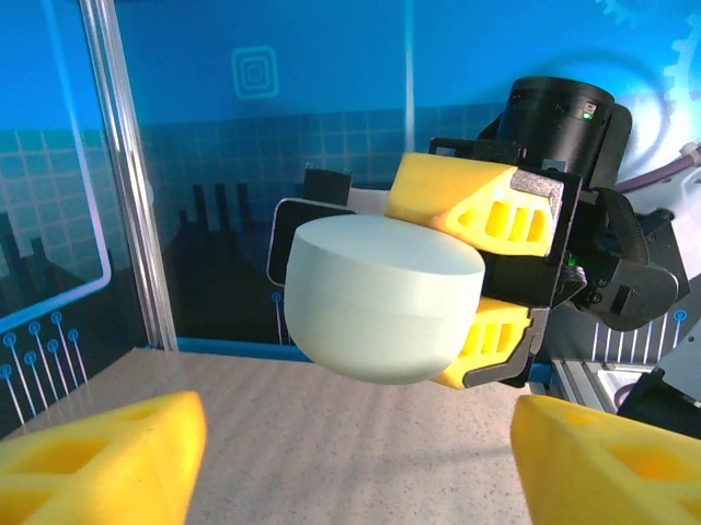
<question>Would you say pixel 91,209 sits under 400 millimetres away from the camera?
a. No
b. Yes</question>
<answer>a</answer>
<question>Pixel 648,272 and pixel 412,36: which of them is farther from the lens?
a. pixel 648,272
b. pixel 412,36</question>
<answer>b</answer>
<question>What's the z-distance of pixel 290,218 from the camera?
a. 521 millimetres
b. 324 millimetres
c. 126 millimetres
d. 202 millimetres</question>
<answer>d</answer>
